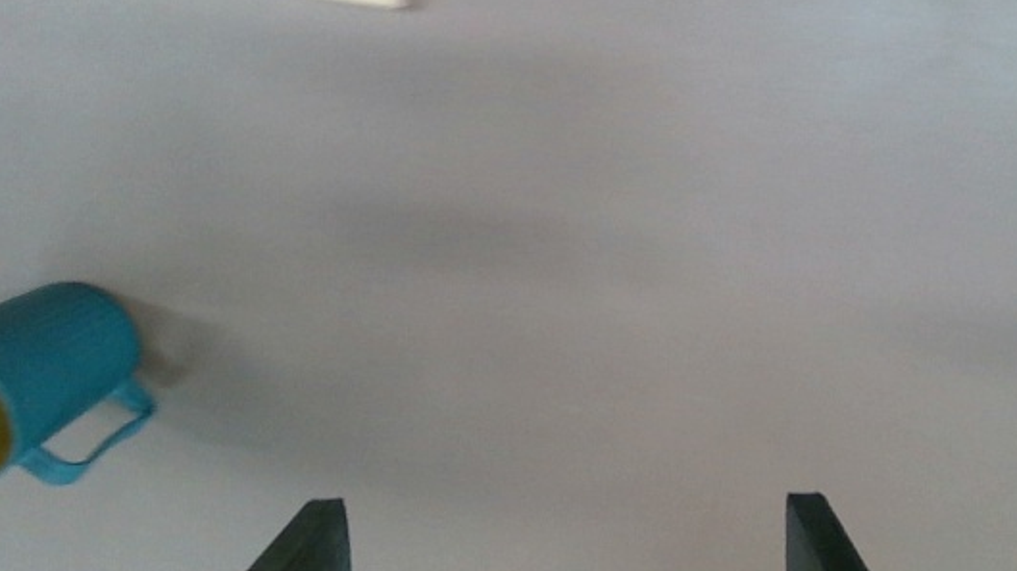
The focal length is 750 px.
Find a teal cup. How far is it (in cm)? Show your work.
Pixel: (68, 341)
Endpoints: (76, 283), (76, 479)
Apparent span = 479 − 283 = 196 px
Physical span ≈ 11.3 cm
Depth = focal length × physical span ÷ apparent span = 750 × 11.3 ÷ 196 = 43.2 cm
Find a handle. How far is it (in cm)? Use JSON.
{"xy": [133, 397], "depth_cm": 44.4}
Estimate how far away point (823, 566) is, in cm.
12.0
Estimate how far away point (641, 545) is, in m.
0.469
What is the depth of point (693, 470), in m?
0.452
